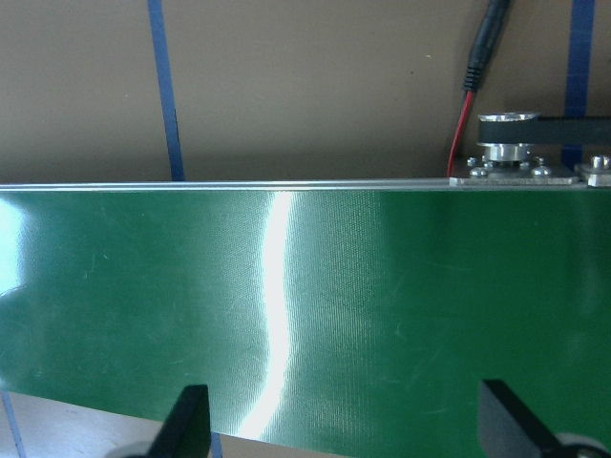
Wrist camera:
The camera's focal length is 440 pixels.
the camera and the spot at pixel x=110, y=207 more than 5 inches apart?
Yes
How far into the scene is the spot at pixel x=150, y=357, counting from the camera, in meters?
0.269 meters
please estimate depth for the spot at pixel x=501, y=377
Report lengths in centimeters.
20.5 centimeters
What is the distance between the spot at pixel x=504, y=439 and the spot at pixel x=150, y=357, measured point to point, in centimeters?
21.0 centimeters
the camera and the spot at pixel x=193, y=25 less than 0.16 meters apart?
No
